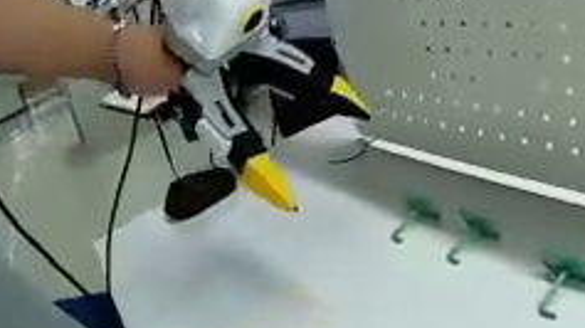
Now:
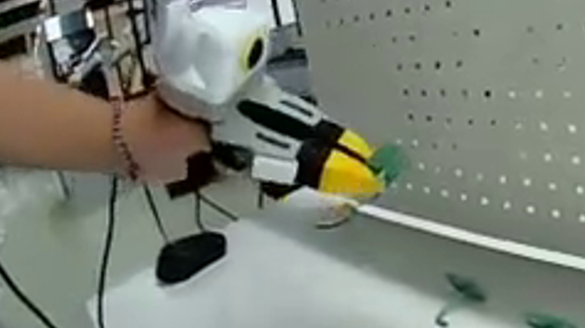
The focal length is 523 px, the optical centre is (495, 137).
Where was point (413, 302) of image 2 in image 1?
[425, 239]
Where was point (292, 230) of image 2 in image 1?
[304, 167]
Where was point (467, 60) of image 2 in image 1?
out of view
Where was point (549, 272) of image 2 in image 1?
[565, 212]
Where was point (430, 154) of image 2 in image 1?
[448, 86]
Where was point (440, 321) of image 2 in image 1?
[452, 259]
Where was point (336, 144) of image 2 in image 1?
moved
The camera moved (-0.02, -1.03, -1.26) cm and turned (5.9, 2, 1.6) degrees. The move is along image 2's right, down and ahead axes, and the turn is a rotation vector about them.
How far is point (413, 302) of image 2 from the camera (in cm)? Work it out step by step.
In image 1: (425, 239)
Lens distortion: too large to triangulate
Estimated depth ≈ 42.9 cm
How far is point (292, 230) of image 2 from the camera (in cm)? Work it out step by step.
In image 1: (304, 167)
Lens distortion: too large to triangulate
Estimated depth ≈ 60.5 cm
